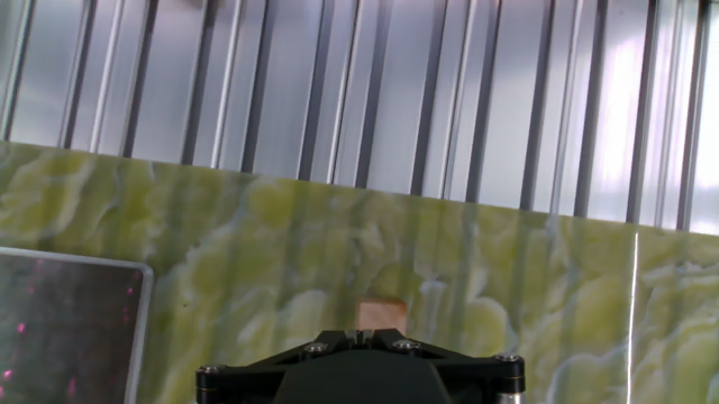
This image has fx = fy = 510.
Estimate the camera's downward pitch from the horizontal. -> 84°
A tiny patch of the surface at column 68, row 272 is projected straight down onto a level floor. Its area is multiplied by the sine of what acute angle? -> 89°
